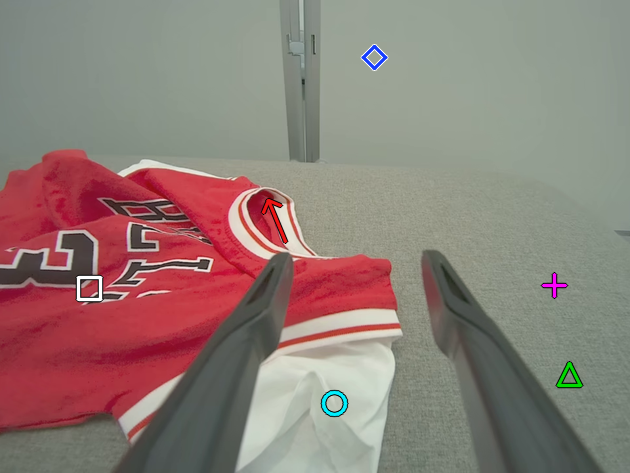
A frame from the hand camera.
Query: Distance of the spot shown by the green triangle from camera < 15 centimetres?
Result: no
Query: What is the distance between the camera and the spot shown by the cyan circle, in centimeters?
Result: ~15.4 centimetres
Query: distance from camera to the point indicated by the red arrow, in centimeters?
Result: ~32.7 centimetres
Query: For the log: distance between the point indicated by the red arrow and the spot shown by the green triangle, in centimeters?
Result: ~28.0 centimetres
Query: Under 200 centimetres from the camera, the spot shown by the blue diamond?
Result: yes
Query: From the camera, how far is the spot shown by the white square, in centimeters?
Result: ~23.6 centimetres
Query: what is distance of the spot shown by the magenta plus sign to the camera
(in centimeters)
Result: ~25.7 centimetres
